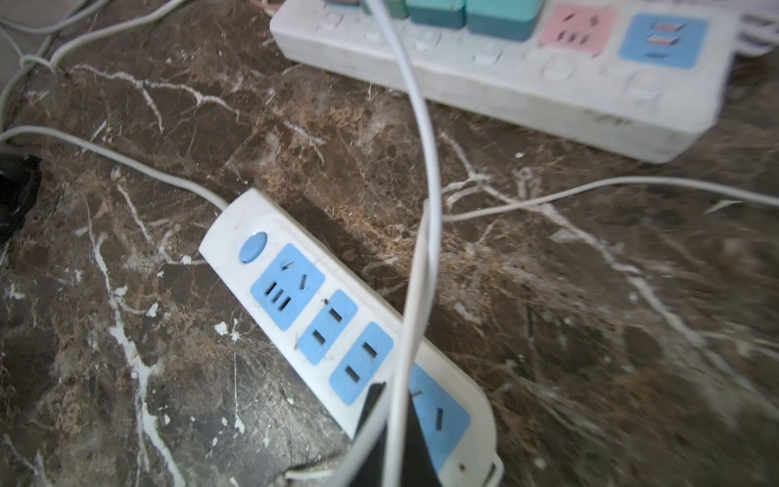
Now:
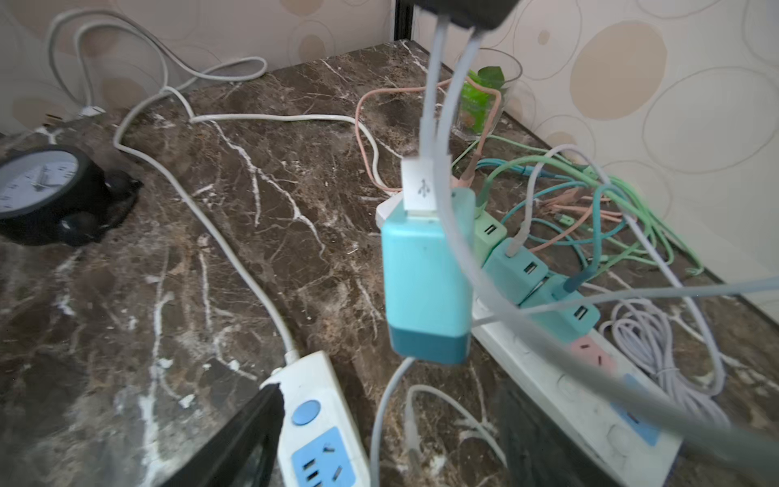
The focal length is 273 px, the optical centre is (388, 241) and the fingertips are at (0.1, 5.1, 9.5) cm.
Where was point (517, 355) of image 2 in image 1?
[483, 72]
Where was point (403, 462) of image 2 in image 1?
[390, 255]
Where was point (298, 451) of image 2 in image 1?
[255, 283]
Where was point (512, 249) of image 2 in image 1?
out of view
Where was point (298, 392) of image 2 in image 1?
[237, 232]
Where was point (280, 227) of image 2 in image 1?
[187, 119]
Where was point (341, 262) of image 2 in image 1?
[261, 115]
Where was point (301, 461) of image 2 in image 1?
[261, 289]
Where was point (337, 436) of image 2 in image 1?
[292, 250]
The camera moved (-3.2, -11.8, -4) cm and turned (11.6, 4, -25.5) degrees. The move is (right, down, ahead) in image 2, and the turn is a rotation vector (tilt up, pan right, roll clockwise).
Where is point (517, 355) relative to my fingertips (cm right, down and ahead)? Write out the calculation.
Match in image 1: (483, 72)
Lens distortion: small, but non-square pixels can throw off triangulation
Depth by eye ≈ 22.3 cm
Right of the camera ≈ 10.6 cm
Down from the camera ≈ 8.7 cm
From the fingertips = (right, down, depth) - fingertips = (10.6, 8.7, 22.3) - (0.1, 5.1, 9.5) = (10.5, 3.6, 12.8) cm
Between the fingers? no
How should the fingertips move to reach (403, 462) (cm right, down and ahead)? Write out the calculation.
Match in image 1: (390, 255)
Lens distortion: small, but non-square pixels can throw off triangulation
Depth by eye ≈ 20.7 cm
Right of the camera ≈ 1.1 cm
Down from the camera ≈ 15.6 cm
From the fingertips = (right, down, depth) - fingertips = (1.1, 15.6, 20.7) - (0.1, 5.1, 9.5) = (1.0, 10.5, 11.2) cm
Between the fingers? no
